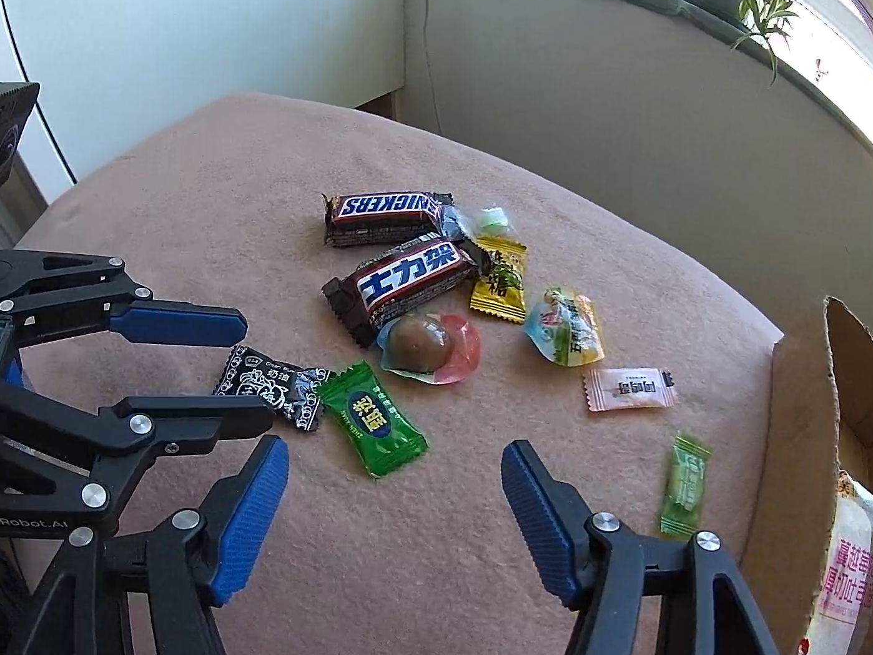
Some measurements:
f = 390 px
From where the picture was taken, the green candy near (380, 431) is about 0.147 m away.
The green candy near (380, 431) has a width of 0.021 m.
The true length of the green candy near (380, 431), not its pixel size, is 0.046 m.
